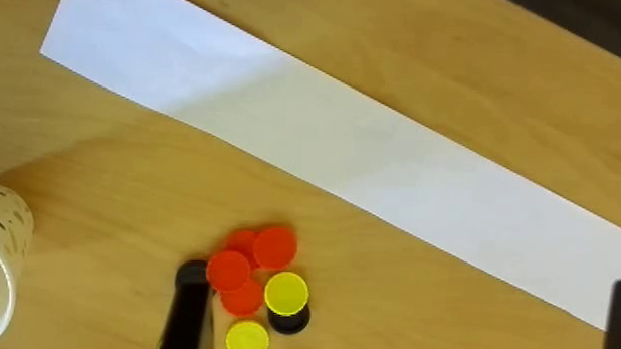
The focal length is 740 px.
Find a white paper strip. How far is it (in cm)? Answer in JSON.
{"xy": [330, 142], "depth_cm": 51.0}
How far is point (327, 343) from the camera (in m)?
0.561
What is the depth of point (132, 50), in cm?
47.9
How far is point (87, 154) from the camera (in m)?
0.499
